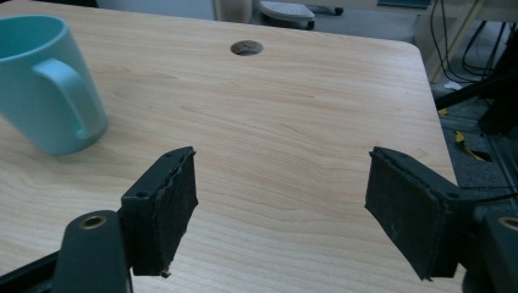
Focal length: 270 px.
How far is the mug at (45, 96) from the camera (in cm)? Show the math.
Physical span ≈ 12.5 cm
Edge pixels: (14, 17), (69, 153)
Span in the image = sqrt((69 - 14)^2 + (153 - 17)^2) = 147 px
Distance = focal length * physical span / span in the image = 270 * 12.5 / 147 = 23.0 cm
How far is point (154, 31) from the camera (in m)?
0.448
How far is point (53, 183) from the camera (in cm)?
23.2
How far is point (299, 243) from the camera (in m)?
0.192
